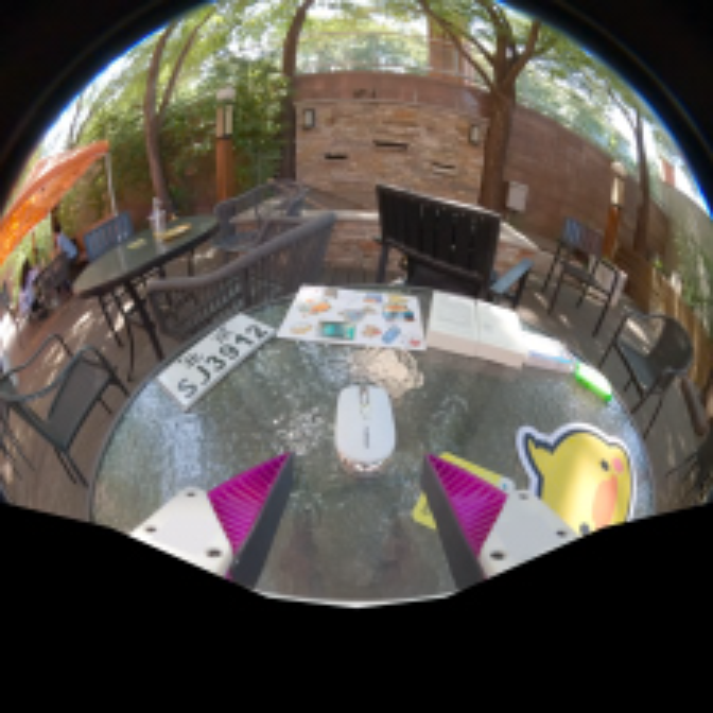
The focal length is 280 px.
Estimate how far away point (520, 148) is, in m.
2.654
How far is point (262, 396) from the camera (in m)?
0.307
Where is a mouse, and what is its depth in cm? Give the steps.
Position in the image: (364, 434)
Opposite edges: (335, 428), (393, 428)
Apparent size = 393 − 335 = 58 px
Actual size ≈ 5.4 cm
Distance = focal length × actual size / apparent size = 280 × 5.4 / 58 = 26.1 cm
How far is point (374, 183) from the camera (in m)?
3.299
